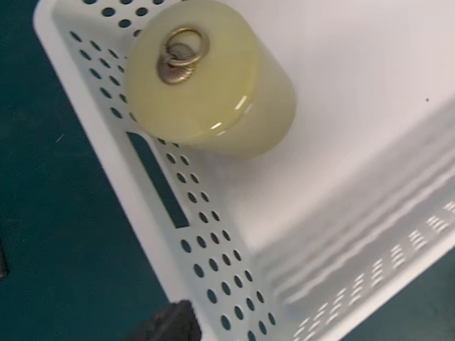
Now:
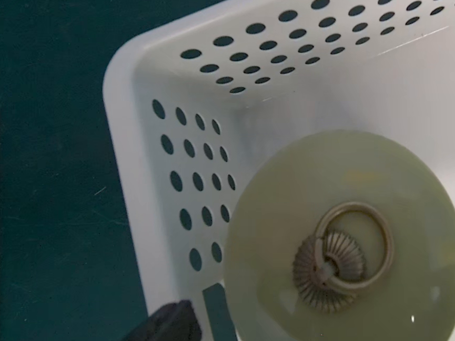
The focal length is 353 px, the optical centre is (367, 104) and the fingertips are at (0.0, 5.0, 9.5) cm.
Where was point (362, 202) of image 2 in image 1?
[188, 25]
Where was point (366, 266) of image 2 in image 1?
[195, 54]
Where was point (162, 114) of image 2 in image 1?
[79, 40]
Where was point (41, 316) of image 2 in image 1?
[35, 233]
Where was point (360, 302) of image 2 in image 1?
[195, 72]
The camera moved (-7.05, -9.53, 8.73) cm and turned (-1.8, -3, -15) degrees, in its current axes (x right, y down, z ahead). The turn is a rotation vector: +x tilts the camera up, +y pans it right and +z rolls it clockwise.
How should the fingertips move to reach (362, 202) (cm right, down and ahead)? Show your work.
Match in image 1: (188, 25)
Lens distortion: small
Without the rotation = (188, 25) rotated by (1.8, 3, 15) degrees = (236, -25)
Disparity in y = -25 - 202 = -227 px
Pixels from centre = -25 - 104 = -129 px
Depth = (focal length * move down - pixels from centre * move ahead) / disparity = (353 * (-9.53) - (-129) * 8.73) / (-227) = (-3364.09 - (-1126.17)) / (-227) = -2237.92 / (-227) = 9.9 cm
Right of the camera: about -0.1 cm
Down from the camera: about 2.5 cm
Offset = (right, down, depth) - fingertips = (-0.1, 2.5, 9.9) - (0.0, 5.0, 9.5) = (-0.1, -2.5, 0.4) cm
Between the fingers? no
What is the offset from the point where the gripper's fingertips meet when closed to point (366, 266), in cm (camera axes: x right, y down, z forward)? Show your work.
Match in image 1: (195, 54)
Lens distortion: small
Without the rotation = (195, 54) rotated by (1.8, 3, 15) degrees = (236, 4)
Disparity in y = 4 - 266 = -262 px
Pixels from centre = 4 - 104 = -100 px
Depth = (focal length * move down - pixels from centre * move ahead) / disparity = (353 * (-9.53) - (-100) * 8.73) / (-262) = (-3364.09 - (-873)) / (-262) = -2491.09 / (-262) = 9.5 cm
Right of the camera: about 0.0 cm
Down from the camera: about 4.0 cm
Offset = (right, down, depth) - fingertips = (0.0, 4.0, 9.5) - (0.0, 5.0, 9.5) = (0.0, -1.0, 0.0) cm
Between the fingers? yes
